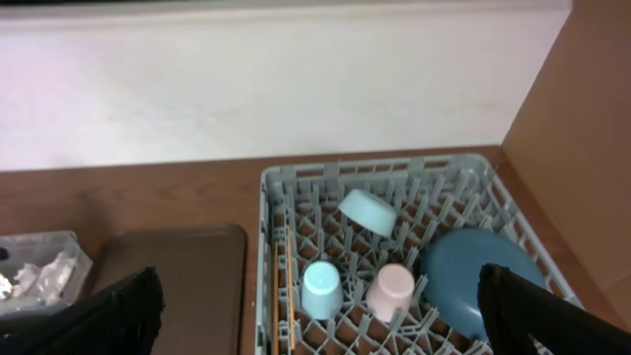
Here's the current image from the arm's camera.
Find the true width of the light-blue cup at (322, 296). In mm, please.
62 mm.
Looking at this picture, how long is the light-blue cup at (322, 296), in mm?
98 mm.
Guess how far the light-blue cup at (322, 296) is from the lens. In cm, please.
49.3 cm.
